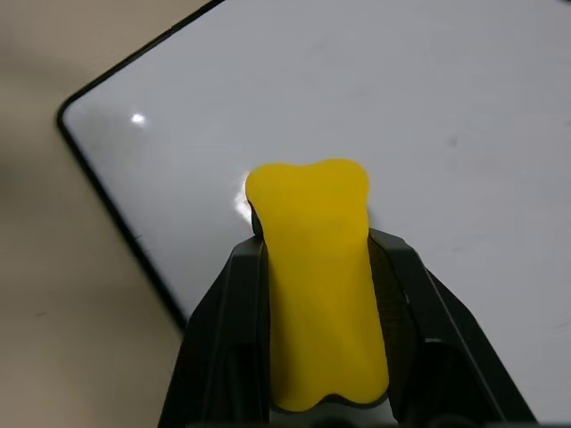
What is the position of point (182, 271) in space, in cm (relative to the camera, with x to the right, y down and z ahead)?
(-3.1, 1.8, 11.1)

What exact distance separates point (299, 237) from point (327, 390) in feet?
0.121

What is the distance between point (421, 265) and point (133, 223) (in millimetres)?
91

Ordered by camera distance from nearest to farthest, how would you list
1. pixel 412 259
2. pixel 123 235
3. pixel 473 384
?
pixel 473 384 → pixel 412 259 → pixel 123 235

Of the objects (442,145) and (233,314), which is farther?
(442,145)

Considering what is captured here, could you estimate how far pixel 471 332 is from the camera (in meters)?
0.063

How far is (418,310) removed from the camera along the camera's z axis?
6.4 centimetres

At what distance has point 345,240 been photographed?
9.3cm

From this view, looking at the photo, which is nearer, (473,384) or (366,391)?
(473,384)

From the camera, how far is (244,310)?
0.216ft

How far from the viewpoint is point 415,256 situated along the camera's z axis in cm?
7.9

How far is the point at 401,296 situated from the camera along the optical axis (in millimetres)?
68

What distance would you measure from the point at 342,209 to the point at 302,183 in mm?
13

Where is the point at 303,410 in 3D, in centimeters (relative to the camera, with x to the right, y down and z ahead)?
(0.5, 4.6, 8.1)

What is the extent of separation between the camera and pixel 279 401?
0.265ft

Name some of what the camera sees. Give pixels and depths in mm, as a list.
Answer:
- eraser (318, 275): 89 mm

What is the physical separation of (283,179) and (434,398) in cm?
6.2

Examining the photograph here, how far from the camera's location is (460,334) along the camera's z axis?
0.203 feet
